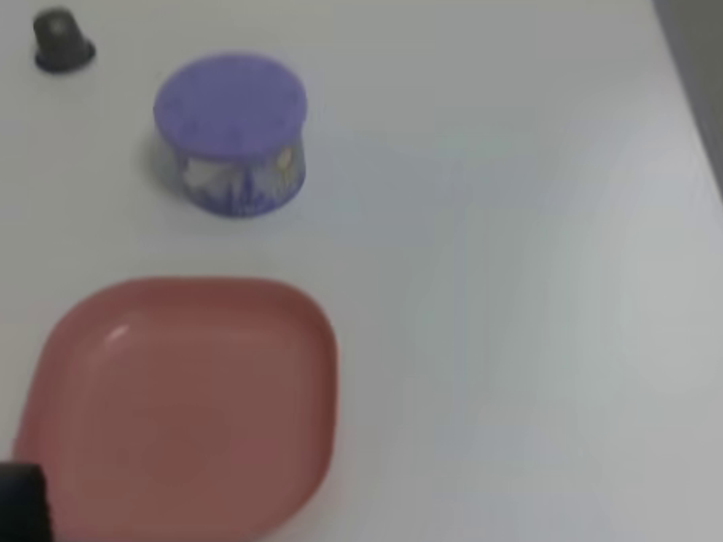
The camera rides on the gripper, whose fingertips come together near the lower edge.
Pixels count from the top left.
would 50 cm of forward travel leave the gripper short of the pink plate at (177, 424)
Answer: No.
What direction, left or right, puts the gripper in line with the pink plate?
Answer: Left.
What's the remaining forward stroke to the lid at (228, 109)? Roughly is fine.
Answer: 39 cm.
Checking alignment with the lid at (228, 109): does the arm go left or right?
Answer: Left.
